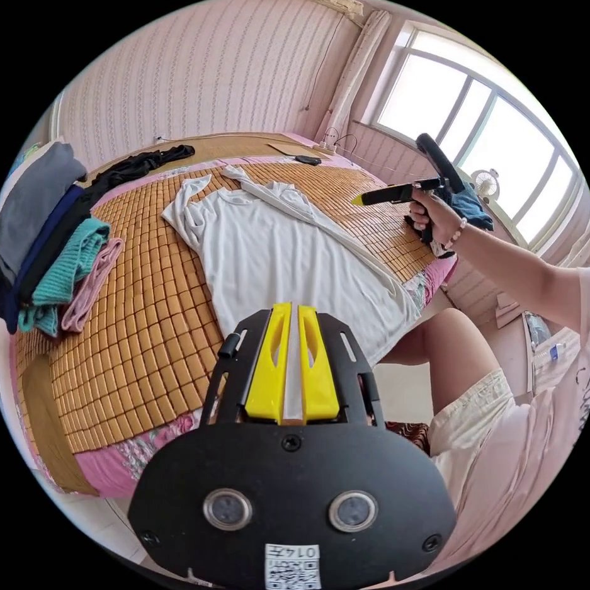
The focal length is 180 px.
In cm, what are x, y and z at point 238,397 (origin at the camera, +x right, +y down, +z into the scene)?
(-2.3, 4.0, 6.1)

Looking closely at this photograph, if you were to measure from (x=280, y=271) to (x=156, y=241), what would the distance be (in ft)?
1.03

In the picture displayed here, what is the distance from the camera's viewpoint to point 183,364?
0.23m

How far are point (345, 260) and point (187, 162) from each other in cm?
90.2

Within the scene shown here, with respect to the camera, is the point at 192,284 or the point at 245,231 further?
the point at 245,231

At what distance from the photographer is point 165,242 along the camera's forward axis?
0.34 m

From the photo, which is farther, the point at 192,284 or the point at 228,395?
the point at 192,284

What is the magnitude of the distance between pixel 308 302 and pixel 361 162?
1.93m

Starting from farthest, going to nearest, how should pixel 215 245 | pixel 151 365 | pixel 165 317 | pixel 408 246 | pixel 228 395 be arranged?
pixel 408 246
pixel 215 245
pixel 165 317
pixel 151 365
pixel 228 395

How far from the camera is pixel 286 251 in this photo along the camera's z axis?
0.40 m

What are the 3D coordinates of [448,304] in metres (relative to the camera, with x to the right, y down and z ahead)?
(1.457, 0.070, 1.306)

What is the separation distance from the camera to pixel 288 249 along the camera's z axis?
1.333 feet

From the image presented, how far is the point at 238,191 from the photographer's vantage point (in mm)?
506

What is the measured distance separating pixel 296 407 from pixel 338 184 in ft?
2.85

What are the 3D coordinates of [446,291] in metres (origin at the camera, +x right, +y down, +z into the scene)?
(1.434, -0.055, 1.324)

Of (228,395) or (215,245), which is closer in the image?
(228,395)

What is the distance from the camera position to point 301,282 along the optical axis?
36.0cm

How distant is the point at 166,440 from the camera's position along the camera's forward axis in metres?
0.16

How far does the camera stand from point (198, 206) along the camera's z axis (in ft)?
1.34

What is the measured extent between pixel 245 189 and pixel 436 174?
155.1cm

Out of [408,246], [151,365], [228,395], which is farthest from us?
[408,246]

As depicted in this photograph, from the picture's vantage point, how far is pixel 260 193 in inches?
19.67

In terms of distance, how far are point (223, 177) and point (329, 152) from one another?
98.8cm
